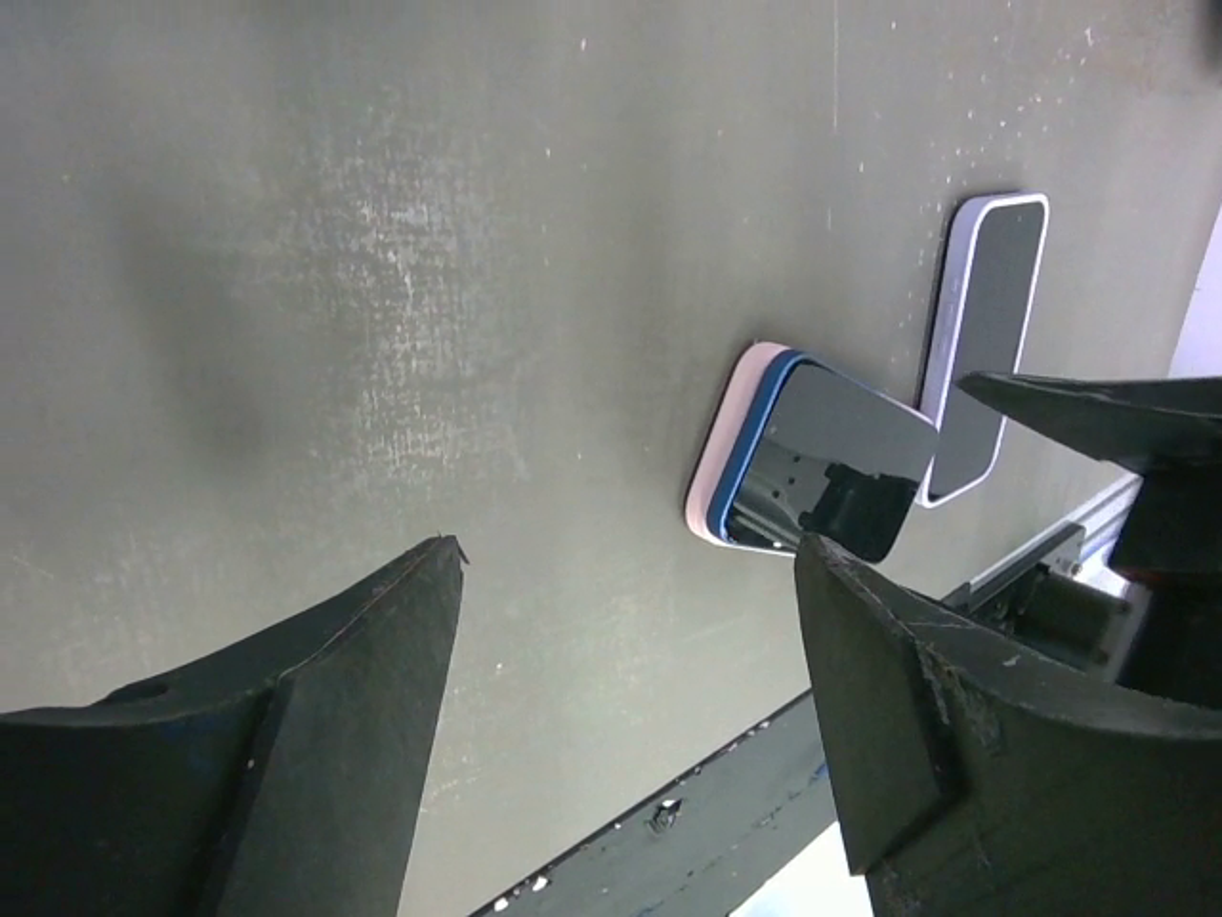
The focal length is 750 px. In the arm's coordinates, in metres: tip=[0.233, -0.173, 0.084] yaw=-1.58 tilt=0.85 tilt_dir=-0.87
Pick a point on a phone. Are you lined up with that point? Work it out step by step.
Phone: at (995, 247)
Where the gripper would land if lowered vertically: (451, 461)
Offset right in the picture: about 0.270 m
Offset up in the picture: about 0.041 m
Picture right, in the arm's axes = (cos(yaw), sin(yaw)) = (cos(-1.58), sin(-1.58)) = (-0.009, -1.000)
Picture up, in the arm's axes = (-sin(yaw), cos(yaw)) = (1.000, -0.009)
Move = offset right * picture right + offset up * picture up = 0.270 * (-0.009, -1.000) + 0.041 * (1.000, -0.009) = (0.039, -0.270) m
New position = tip + move = (0.233, -0.173) + (0.039, -0.270) = (0.272, -0.443) m
Distance to move = sqrt(0.039^2 + (-0.270)^2) = 0.273 m
Lined up (within 0.02 m)? 0.273 >= 0.02, so no
